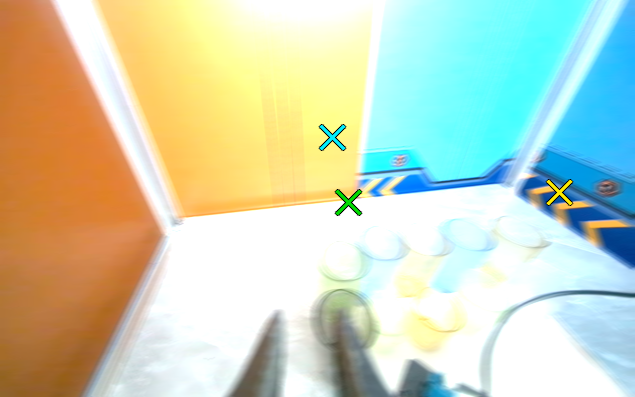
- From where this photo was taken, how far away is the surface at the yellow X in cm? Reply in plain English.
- Its depth is about 70.5 cm.
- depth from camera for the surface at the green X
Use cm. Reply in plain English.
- Roughly 74.7 cm.
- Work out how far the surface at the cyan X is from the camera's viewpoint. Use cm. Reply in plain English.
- About 66.4 cm.
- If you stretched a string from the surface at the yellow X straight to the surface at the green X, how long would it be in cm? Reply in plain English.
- approx 66.5 cm
